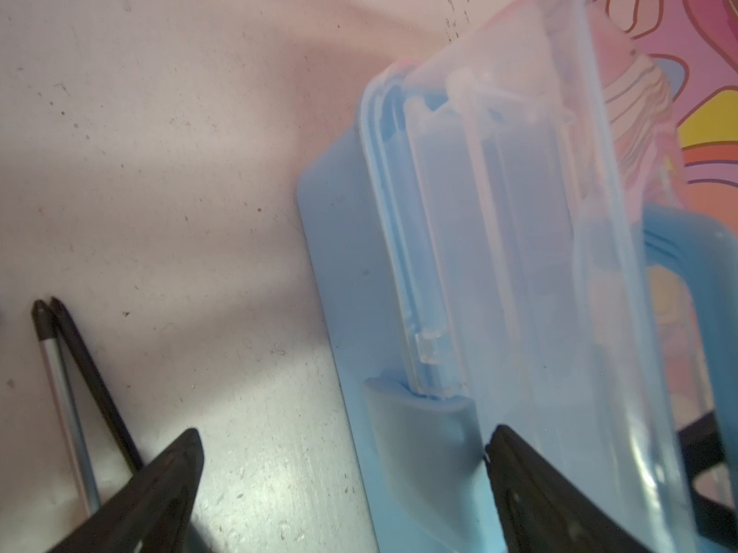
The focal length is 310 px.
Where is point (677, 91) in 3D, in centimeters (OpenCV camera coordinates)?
(43.1, -24.4, 47.0)

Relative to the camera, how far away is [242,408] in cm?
13.7

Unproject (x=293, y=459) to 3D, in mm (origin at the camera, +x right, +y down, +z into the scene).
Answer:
(-38, 84, 150)

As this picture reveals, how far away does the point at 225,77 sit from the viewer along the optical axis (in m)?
0.146

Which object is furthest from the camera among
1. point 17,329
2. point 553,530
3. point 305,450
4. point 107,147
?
point 305,450

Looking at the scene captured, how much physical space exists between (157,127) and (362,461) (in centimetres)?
18.1

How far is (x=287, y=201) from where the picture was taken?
0.161 meters

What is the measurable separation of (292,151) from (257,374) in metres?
0.111

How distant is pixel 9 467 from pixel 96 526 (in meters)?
0.070

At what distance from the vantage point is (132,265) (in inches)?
4.53

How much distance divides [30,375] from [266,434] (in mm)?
89

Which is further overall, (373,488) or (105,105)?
(373,488)

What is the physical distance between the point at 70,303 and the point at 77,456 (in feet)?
0.162

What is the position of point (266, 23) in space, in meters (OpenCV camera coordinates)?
(-0.057, -0.131, 0.164)

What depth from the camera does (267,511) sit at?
139mm

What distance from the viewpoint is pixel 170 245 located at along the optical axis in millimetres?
124

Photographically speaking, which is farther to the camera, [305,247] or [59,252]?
[305,247]

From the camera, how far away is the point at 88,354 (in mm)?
103

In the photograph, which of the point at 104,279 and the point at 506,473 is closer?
the point at 506,473

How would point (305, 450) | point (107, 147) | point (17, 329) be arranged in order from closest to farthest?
point (17, 329) < point (107, 147) < point (305, 450)

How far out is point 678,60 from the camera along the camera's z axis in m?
0.463

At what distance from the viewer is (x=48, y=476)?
0.311 feet

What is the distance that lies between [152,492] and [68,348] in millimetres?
69
